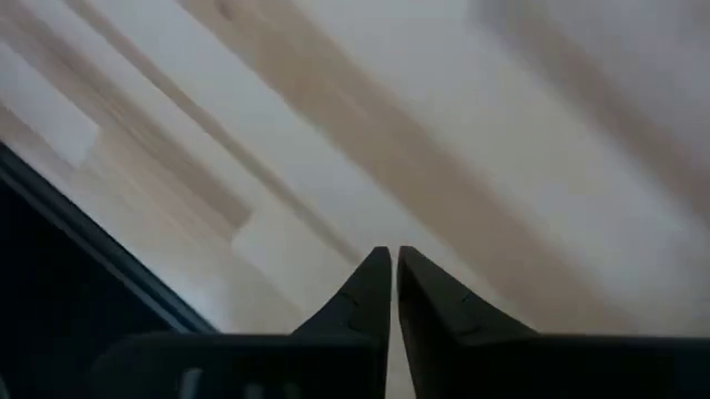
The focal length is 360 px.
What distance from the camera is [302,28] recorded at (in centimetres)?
19.0

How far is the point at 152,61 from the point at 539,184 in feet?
0.75

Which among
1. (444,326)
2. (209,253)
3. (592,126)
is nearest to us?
(444,326)

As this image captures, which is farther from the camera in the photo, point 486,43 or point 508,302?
point 508,302

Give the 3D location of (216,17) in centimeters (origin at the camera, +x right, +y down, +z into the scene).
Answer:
(-7.9, -10.2, 19.8)

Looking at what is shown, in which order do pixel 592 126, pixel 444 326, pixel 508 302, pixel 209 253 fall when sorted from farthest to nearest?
pixel 209 253 > pixel 508 302 > pixel 592 126 > pixel 444 326

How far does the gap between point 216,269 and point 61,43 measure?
6.71 inches

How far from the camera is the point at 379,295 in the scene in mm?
72

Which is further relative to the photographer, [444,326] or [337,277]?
[337,277]

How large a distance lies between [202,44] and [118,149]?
90mm

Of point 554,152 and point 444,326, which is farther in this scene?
point 554,152

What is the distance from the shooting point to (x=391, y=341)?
8.57 inches

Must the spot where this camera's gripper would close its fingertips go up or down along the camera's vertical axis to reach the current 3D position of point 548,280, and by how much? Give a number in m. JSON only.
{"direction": "down", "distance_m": 0.025}

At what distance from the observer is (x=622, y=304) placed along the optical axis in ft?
0.61

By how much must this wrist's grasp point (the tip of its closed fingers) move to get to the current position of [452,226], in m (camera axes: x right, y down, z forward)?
(0.040, -0.004, 0.087)

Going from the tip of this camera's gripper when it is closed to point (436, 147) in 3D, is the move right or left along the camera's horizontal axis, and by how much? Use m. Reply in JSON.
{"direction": "right", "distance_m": 0.030}

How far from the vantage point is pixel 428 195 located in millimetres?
195

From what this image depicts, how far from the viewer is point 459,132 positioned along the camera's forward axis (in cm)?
18.5

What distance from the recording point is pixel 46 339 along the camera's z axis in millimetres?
280

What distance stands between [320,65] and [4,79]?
0.712 ft

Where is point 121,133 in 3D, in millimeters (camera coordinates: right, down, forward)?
(-151, -42, 226)

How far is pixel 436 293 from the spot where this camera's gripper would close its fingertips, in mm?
36

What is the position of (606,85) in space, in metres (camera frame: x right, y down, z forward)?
(0.116, -0.054, 0.167)

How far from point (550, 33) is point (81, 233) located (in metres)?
0.31

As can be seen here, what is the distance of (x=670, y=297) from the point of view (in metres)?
0.18

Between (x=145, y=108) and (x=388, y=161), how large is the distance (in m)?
0.15

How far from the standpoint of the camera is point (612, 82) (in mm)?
167
